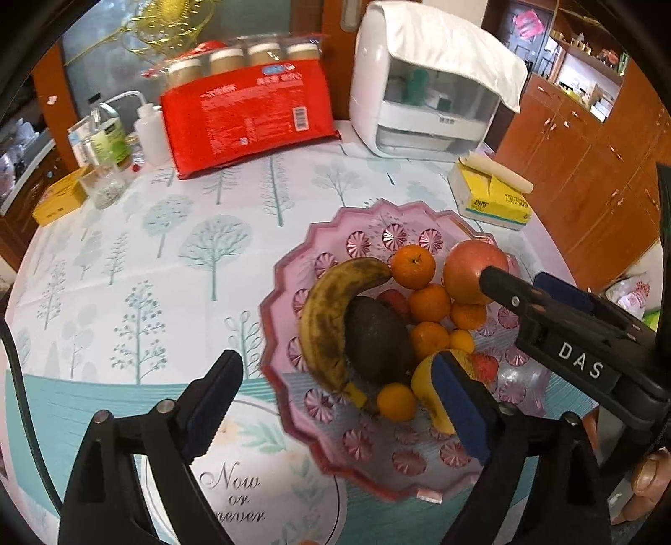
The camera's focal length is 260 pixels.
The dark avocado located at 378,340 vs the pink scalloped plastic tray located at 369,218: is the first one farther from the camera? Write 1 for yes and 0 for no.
0

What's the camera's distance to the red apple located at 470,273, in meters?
0.211 m.

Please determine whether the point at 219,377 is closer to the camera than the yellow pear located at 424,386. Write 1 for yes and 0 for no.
1

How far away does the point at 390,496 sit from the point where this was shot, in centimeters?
About 12.3 cm.

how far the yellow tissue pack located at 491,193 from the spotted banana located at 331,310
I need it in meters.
Straight line: 0.319 m.

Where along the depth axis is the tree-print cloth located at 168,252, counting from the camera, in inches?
Depth: 11.1 in.

